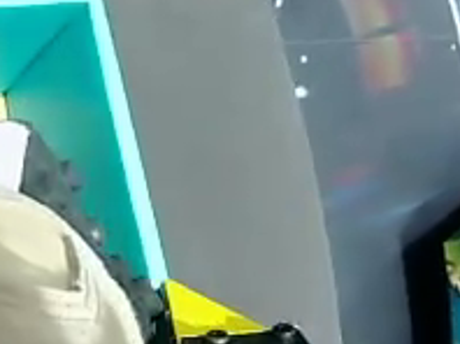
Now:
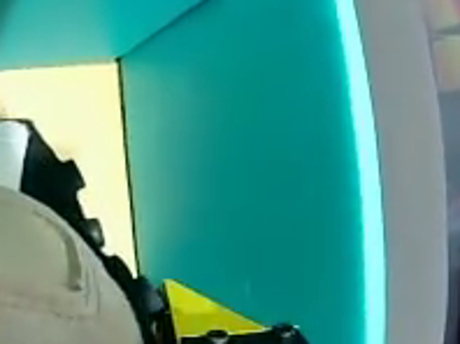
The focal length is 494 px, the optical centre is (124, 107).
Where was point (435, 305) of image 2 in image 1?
[323, 274]
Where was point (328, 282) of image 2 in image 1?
[122, 221]
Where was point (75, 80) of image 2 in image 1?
out of view
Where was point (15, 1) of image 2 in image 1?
out of view
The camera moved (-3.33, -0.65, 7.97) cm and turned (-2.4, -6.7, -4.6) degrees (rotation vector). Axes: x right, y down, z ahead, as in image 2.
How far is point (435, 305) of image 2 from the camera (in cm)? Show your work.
Match in image 1: (323, 274)
Lens distortion: too large to triangulate
Depth by eye ≈ 32.3 cm
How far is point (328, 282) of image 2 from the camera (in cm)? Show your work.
Match in image 1: (122, 221)
Lens distortion: too large to triangulate
Depth by eye ≈ 11.1 cm
